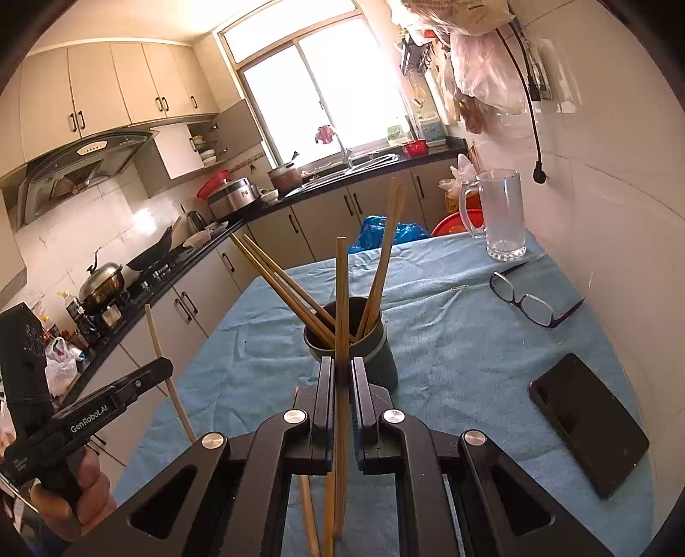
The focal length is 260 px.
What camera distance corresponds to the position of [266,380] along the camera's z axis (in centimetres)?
37.1

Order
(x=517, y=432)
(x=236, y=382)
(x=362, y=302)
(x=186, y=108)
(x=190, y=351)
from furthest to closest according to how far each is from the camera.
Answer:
(x=186, y=108)
(x=190, y=351)
(x=236, y=382)
(x=362, y=302)
(x=517, y=432)

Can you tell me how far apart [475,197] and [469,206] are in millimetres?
53

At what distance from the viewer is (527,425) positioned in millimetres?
181

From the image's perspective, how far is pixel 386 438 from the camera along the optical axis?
0.07 meters

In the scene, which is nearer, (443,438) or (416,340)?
(443,438)

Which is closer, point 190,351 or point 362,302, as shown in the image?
point 362,302

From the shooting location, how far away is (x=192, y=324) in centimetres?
113.4

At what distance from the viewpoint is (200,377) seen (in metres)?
0.43

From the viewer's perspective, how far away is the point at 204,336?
119.3 centimetres

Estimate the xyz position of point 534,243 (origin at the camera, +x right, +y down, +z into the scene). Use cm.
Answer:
(38.1, -10.3, 39.8)

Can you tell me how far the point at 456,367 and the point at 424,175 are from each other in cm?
125.9

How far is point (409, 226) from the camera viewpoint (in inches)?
31.10

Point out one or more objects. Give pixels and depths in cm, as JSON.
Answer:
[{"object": "dark grey cylindrical utensil holder", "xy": [376, 356], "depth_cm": 24.8}]

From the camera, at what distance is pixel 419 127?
4.679ft

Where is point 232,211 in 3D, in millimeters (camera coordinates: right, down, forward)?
(-694, -560, 1573)

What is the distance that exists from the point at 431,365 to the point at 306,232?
1.42m

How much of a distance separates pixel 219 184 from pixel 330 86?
110.9 cm
